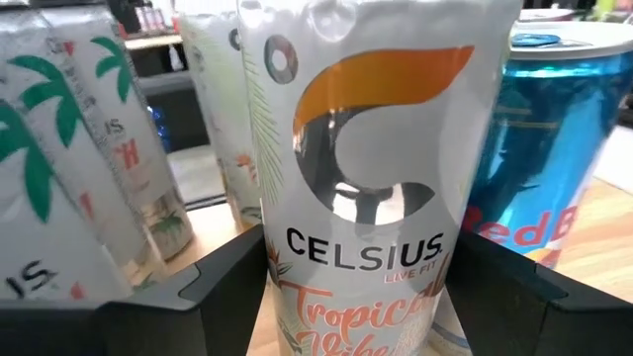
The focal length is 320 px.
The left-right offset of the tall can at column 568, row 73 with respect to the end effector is 4.7 cm right.
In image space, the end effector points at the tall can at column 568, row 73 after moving up.
